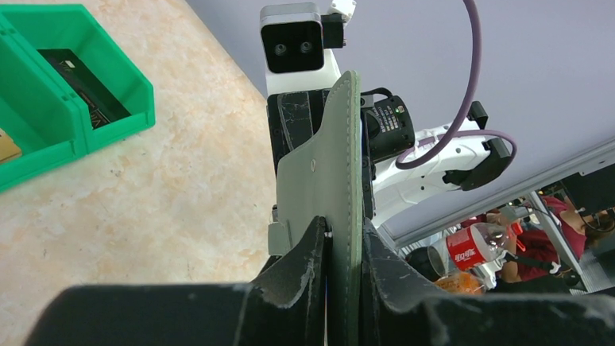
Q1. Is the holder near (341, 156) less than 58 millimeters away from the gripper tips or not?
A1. yes

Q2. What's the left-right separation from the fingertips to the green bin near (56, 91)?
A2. left by 33 centimeters

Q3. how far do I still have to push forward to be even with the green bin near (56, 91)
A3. 25 centimeters

